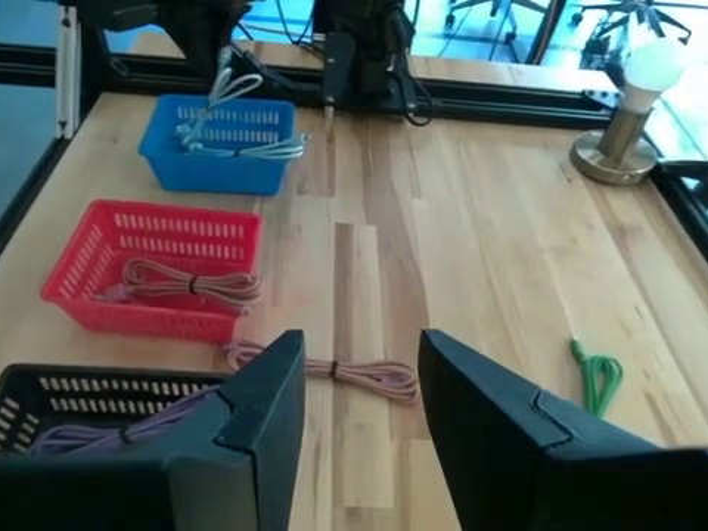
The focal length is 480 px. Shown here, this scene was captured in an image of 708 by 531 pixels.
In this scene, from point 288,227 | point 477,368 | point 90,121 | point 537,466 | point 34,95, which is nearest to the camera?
point 537,466

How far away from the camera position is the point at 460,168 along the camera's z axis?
60.0 centimetres

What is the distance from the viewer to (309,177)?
1.818 feet

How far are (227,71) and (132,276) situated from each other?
0.210 metres

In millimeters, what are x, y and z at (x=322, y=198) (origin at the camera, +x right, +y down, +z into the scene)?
(-36, -75, 534)

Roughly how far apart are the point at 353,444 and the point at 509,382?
0.305 m

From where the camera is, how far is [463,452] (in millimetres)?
81

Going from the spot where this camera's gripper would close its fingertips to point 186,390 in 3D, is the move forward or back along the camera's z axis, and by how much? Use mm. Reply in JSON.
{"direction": "forward", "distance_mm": 215}

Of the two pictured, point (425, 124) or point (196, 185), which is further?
point (425, 124)

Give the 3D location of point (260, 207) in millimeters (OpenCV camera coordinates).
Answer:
(-102, -63, 513)

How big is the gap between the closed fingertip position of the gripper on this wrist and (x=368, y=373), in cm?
29.1

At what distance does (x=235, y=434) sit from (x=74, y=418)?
348 mm

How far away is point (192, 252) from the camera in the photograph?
0.446 m

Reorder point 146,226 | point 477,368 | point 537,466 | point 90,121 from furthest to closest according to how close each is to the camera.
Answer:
point 90,121 → point 146,226 → point 477,368 → point 537,466

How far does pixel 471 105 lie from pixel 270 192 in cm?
32.7

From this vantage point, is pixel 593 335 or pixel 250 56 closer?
pixel 593 335

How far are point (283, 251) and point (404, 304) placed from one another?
130mm

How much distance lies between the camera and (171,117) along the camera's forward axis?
0.539m

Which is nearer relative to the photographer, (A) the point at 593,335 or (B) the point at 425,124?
(A) the point at 593,335

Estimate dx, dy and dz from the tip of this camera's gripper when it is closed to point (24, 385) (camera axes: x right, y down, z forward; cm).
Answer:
(-22.9, 6.4, 20.0)

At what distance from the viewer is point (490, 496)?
0.073m

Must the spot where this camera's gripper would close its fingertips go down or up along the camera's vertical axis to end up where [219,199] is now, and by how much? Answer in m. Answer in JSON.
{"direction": "up", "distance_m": 0.090}

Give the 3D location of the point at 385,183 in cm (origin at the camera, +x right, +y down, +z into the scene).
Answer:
(3.6, -9.6, 56.4)

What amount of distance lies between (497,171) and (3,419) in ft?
1.819

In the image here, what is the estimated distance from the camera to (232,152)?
481 mm

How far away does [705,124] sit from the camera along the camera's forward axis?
2526mm

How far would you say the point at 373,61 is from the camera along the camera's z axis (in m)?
0.617
